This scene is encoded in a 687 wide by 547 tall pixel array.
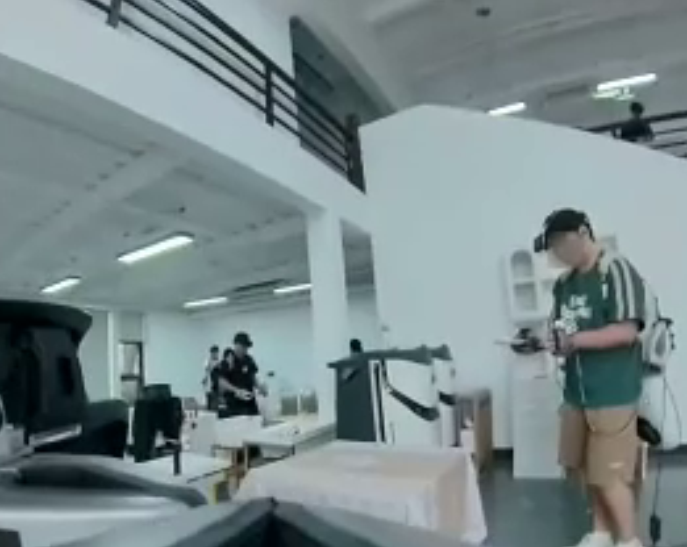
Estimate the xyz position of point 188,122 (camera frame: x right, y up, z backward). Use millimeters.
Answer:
(-883, 905, -2159)

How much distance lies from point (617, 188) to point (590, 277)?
2154 millimetres

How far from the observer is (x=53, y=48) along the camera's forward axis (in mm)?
1444

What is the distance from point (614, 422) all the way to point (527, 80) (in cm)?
637.4

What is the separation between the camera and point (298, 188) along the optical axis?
3098 millimetres

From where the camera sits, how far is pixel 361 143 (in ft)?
14.15

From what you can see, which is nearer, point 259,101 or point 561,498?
point 561,498

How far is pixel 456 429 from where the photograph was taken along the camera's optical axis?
3.13 meters

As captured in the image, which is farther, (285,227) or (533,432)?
(285,227)

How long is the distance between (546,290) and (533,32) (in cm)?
441.1

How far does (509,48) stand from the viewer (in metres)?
5.68

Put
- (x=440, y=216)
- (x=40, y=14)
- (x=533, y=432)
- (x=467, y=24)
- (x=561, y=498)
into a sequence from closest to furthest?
(x=40, y=14) → (x=561, y=498) → (x=533, y=432) → (x=440, y=216) → (x=467, y=24)

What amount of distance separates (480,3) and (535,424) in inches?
209.95

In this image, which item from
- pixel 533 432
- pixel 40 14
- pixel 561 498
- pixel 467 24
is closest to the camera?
pixel 40 14

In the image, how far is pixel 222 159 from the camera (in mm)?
2445

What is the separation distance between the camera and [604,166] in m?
3.29

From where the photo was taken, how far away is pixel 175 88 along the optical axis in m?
2.10

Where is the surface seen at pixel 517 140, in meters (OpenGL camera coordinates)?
(1.649, 1.261, -3.635)

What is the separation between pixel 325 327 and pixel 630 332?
7.709 feet

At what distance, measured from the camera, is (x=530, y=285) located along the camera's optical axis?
3.36 meters

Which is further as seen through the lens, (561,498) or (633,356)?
(561,498)

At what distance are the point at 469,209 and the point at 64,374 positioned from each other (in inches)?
146.54

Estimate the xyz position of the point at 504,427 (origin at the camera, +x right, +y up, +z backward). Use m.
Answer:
(1.473, -1.348, -3.345)
